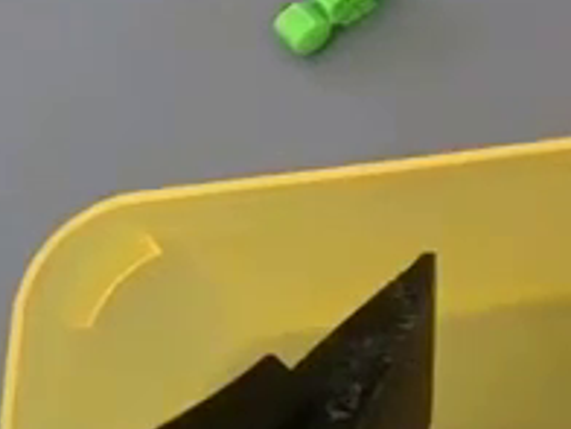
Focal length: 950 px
[request] Verify: pixel (30, 53) has smaller depth from the camera than pixel (485, 94). (Y/N)
[reply] N.
[request] Pixel (257, 269) to pixel (377, 380), how far? In centimetres, please. A rough figure will do. Use a full sentence.
[reply] Going straight from pixel (257, 269) to pixel (377, 380) covers 12 cm.
[request] Estimate the distance from the camera to pixel (554, 94). In centimetres, please. A rough figure will do. Use a full sentence.
[reply] In this image, the depth of pixel (554, 94) is roughly 22 cm.
[request] Which is the more faraway one, pixel (377, 380) or pixel (257, 269)? Use a full sentence.
[reply] Depth comparison of pixel (377, 380) and pixel (257, 269): the farther is pixel (257, 269).
